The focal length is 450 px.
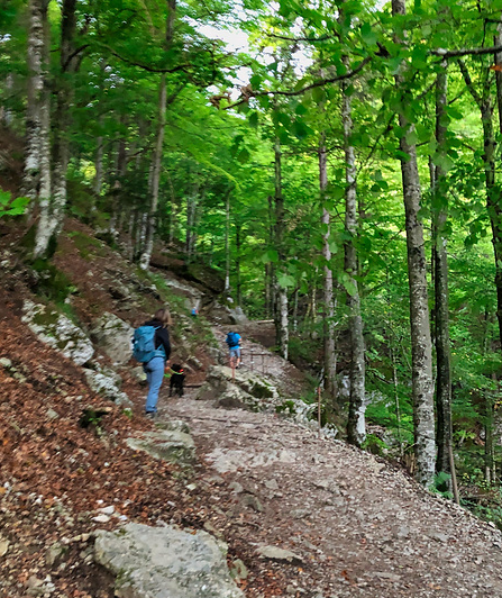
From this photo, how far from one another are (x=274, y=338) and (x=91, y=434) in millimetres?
17572

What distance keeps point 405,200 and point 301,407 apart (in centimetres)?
544

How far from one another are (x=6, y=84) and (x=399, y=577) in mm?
21019

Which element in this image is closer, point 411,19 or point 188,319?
point 411,19

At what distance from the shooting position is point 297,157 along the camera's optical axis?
17.8 m

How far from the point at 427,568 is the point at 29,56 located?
979 cm

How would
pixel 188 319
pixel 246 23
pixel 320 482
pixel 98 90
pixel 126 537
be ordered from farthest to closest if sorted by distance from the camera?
1. pixel 188 319
2. pixel 246 23
3. pixel 98 90
4. pixel 320 482
5. pixel 126 537

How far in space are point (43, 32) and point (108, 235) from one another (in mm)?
10101

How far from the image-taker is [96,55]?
1114 cm

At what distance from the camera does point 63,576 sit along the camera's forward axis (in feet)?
10.6

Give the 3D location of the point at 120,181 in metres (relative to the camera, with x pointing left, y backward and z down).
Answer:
(5.06, -17.42, -4.55)

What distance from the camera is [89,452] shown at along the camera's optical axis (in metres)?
5.18

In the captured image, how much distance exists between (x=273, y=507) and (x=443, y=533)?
2.43m

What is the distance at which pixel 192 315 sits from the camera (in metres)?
19.7

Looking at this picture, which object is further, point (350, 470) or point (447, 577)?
point (350, 470)

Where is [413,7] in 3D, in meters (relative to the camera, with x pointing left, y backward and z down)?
(-0.76, -2.17, -1.37)

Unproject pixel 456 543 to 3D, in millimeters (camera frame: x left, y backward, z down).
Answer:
(-2710, -6032, 3230)

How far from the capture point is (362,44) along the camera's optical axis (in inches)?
88.7

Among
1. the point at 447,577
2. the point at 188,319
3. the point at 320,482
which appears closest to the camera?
the point at 447,577

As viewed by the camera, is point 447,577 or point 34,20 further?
point 34,20

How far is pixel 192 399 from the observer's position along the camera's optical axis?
11.5 metres

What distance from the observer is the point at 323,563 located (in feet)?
15.6

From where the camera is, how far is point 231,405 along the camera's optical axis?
35.6 feet
